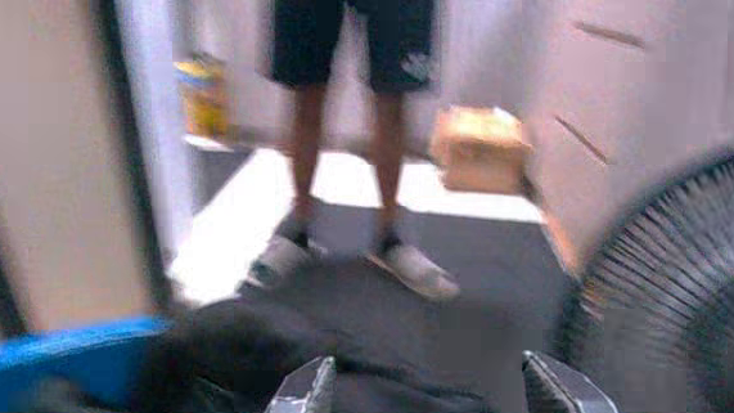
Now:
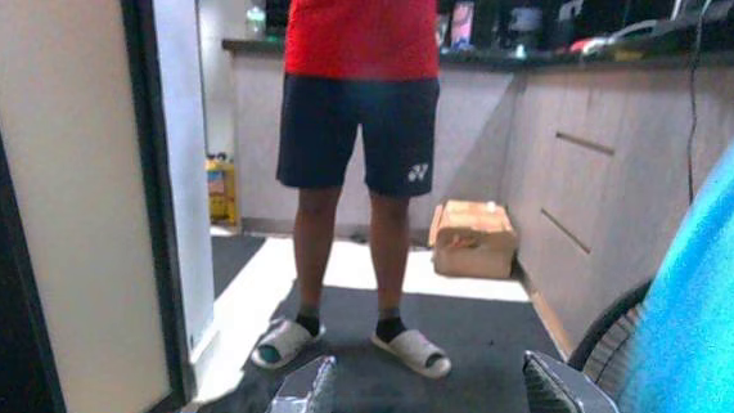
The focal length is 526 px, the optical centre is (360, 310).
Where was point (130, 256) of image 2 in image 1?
[89, 160]
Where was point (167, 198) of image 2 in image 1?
[129, 93]
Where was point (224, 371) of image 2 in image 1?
[209, 288]
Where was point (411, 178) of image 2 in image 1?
[407, 69]
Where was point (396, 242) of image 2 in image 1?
[392, 149]
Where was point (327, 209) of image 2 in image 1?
[315, 110]
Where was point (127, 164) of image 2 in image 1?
[77, 49]
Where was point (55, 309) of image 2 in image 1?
[1, 217]
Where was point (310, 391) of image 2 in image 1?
on the gripper
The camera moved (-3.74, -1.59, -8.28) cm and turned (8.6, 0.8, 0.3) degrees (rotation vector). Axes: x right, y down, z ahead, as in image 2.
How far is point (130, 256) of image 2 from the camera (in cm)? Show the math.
Same point in image 1: (89, 160)
Lens distortion: small
Corrected for the turn = (89, 160) rotated by (-8.6, -0.8, -0.3) degrees = (87, 243)
Shift in x = 87 - 130 = -43 px
Pixels from centre = 87 - 360 = -273 px
Depth = (focal length · move right - pixels from centre · move ahead) / shift = (526 · (-3.74) - (-273) · (-8.28)) / (-43) = (-1967.24 - 2260.44) / (-43) = -4227.68 / (-43) = 98.3 cm
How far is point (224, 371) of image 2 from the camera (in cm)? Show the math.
Same point in image 1: (209, 288)
Lens distortion: small
Corrected for the turn = (209, 288) rotated by (-8.6, -0.8, -0.3) degrees = (200, 368)
Shift in x = 200 - 224 = -24 px
Pixels from centre = 200 - 360 = -160 px
Depth = (focal length · move right - pixels from centre · move ahead) / shift = (526 · (-3.74) - (-160) · (-8.28)) / (-24) = (-1967.24 - 1324.8) / (-24) = -3292.04 / (-24) = 137.2 cm
